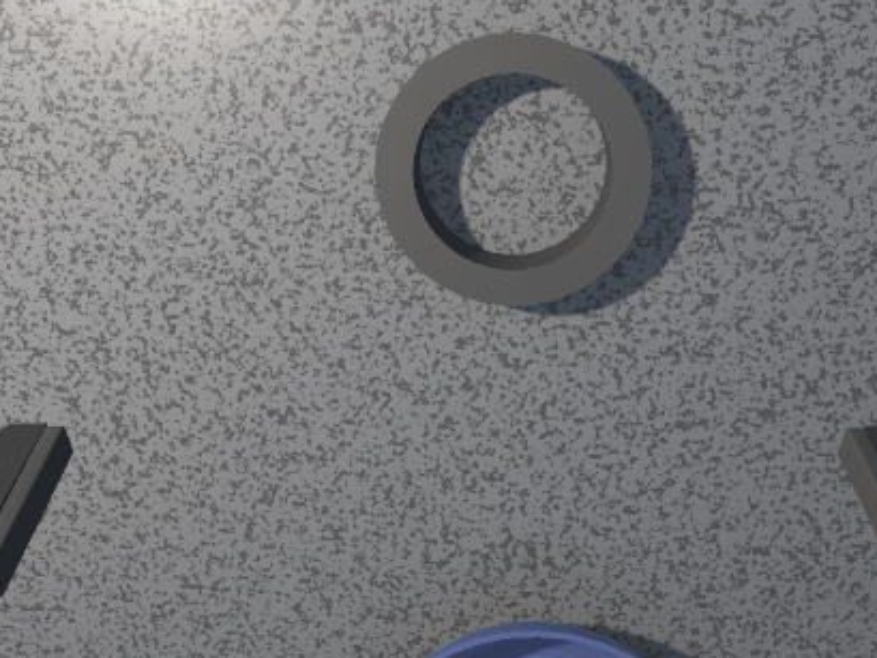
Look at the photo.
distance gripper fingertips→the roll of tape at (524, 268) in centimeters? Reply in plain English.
approx 23 cm
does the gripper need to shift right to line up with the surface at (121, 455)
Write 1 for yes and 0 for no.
0
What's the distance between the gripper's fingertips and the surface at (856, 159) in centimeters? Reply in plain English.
28 cm, roughly.
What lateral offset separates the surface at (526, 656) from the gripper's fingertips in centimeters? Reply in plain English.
Close to 3 cm to the right.
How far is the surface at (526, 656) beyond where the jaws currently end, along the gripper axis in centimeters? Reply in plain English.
Still 14 cm.
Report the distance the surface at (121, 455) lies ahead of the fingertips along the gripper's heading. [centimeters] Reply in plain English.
About 19 cm.
